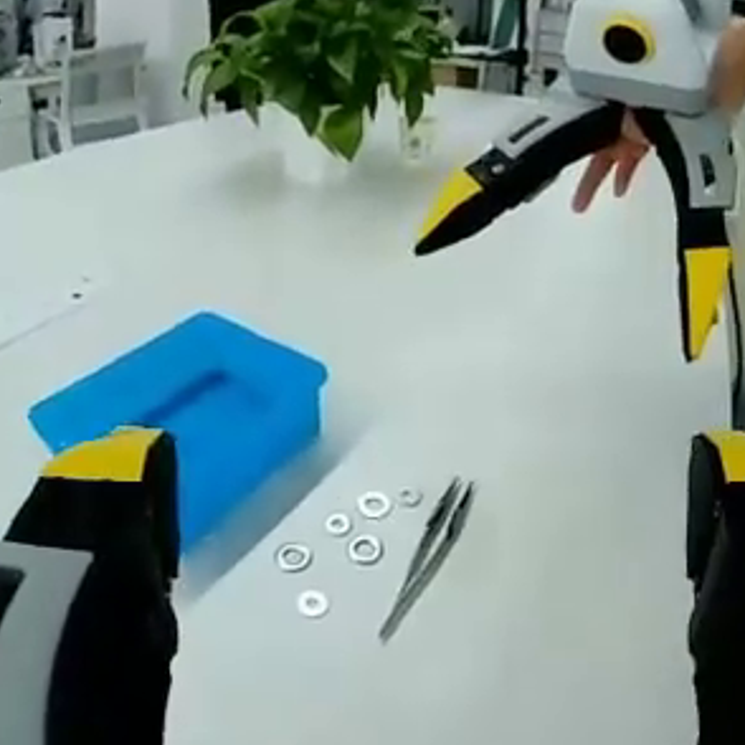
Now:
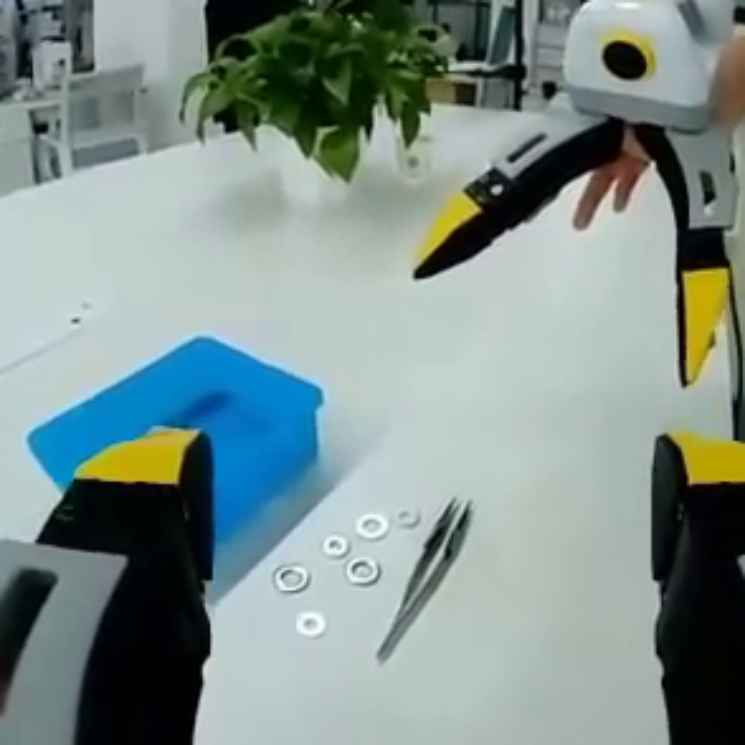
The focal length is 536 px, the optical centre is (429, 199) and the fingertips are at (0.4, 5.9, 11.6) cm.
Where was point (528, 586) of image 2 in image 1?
[530, 567]
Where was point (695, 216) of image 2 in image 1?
[696, 197]
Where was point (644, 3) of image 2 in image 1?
out of view
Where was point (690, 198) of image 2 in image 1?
[690, 180]
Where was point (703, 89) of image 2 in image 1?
[702, 75]
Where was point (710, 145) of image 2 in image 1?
[709, 129]
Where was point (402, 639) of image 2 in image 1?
[405, 618]
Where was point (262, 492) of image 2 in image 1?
[263, 470]
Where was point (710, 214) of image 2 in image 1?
[710, 195]
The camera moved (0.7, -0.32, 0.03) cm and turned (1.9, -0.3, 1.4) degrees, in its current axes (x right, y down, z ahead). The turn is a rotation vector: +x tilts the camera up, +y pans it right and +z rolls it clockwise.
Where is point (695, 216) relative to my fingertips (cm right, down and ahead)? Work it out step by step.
In image 1: (696, 197)
Lens distortion: too large to triangulate
Depth ≈ 22.9 cm
Right of the camera ≈ 12.4 cm
Down from the camera ≈ 0.8 cm
Offset = (right, down, depth) - fingertips = (12.4, 0.8, 22.9) - (0.4, 5.9, 11.6) = (12.0, -5.1, 11.3) cm
Would the fingertips close on that exact spot? no
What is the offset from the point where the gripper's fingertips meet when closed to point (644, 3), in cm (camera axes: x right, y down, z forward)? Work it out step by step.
In image 1: out of view, so can't triangulate
Depth ≈ 22.1 cm
Right of the camera ≈ 9.9 cm
Down from the camera ≈ -9.0 cm
Offset = (right, down, depth) - fingertips = (9.9, -9.0, 22.1) - (0.4, 5.9, 11.6) = (9.5, -14.9, 10.5) cm
Would the fingertips close on that exact spot? no
